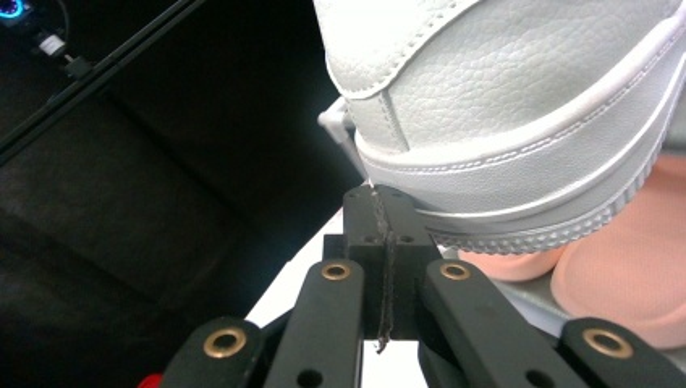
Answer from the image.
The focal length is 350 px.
What's the camera's distance to the spot at (322, 63)? Answer: Around 123.9 cm.
which is nearer, the spot at (374, 264) or the spot at (256, 73) Answer: The spot at (374, 264).
Compare the depth of the spot at (271, 193) and the white sneaker at (518, 105); which is closer to the camera? Answer: The white sneaker at (518, 105).
hey which is further back, the spot at (403, 322) or the spot at (154, 306) Answer: The spot at (154, 306).
Please tell me the depth of the spot at (492, 156) as seen from the camera. Answer: Around 10.6 cm.
How far apart, point to point, are the white sneaker at (518, 105) and the spot at (256, 73)? Answer: Around 112.6 cm.
